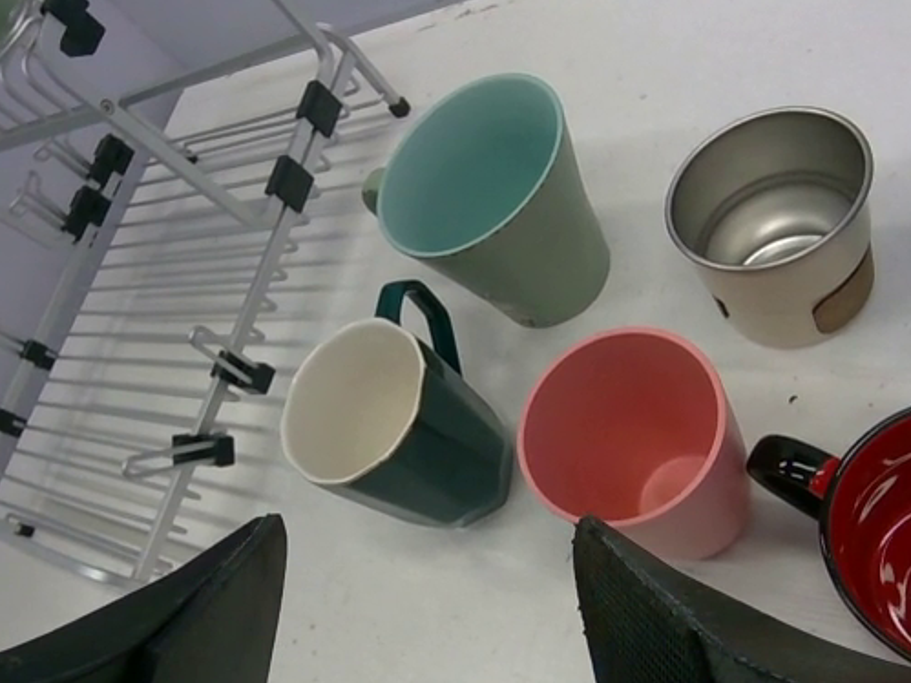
**Sweeping a vertical line from the image's left edge toward its right, would it reach the teal-lined mug at (481, 198) before the red mug at (906, 508)?**
Yes

**With equal real widths, which would appear narrower in the image: the teal-lined mug at (481, 198) or the red mug at (906, 508)?**
The teal-lined mug

**If this image loads line by line from the top down, which of the pink cup at (630, 439) or the teal-lined mug at (481, 198) appears on screen first?**
The teal-lined mug

**Suppose a light puff of air blows the glossy black handle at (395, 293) slightly toward the camera's left. Do the glossy black handle and the small steel-lined cup at (769, 198) end up closer together or further apart?**
Further apart

**Taking horizontal pixel position as a number rising toward the right, does the red mug at (906, 508) score lower than the glossy black handle?**
No

**If this photo were cropped to just its left half, would most of the small steel-lined cup at (769, 198) survive the crop?**
No

